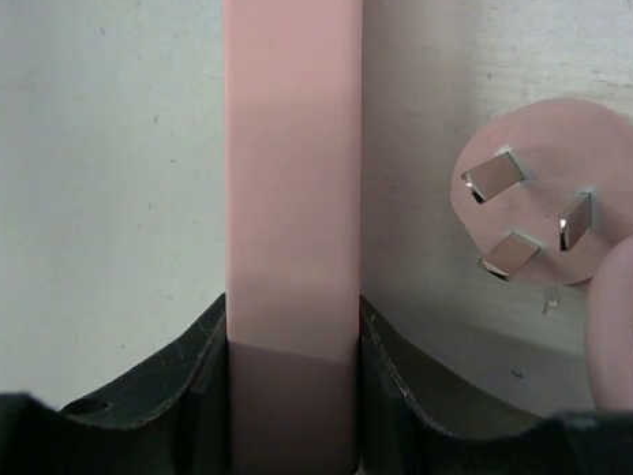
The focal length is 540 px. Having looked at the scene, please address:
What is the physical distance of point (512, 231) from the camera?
4.39 inches

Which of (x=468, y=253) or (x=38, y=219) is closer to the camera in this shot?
(x=468, y=253)

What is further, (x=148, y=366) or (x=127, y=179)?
(x=127, y=179)

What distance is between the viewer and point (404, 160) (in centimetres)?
14.1

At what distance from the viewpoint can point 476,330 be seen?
0.135 m

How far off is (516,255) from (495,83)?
43 mm

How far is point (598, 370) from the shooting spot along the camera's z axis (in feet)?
0.293

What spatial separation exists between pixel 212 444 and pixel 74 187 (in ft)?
0.518

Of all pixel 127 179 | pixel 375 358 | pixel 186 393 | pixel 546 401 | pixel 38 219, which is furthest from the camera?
pixel 38 219

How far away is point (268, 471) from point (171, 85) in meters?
0.130

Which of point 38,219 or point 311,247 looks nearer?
point 311,247

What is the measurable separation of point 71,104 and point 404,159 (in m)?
0.147

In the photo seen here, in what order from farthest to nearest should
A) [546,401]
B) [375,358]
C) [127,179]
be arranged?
[127,179] > [546,401] > [375,358]

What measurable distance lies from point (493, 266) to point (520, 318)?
0.099ft

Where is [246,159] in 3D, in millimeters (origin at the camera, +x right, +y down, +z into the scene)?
(-14, -15, 106)

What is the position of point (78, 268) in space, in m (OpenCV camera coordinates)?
(-0.101, 0.013, 0.223)

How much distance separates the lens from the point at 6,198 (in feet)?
0.820

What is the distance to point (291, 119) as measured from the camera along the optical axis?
0.346ft

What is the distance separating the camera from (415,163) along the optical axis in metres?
0.139

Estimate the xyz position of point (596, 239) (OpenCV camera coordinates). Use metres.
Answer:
(0.053, 0.000, 0.103)

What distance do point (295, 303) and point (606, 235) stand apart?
0.199ft

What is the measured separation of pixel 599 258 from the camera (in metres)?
0.103

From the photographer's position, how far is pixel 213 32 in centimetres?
17.0
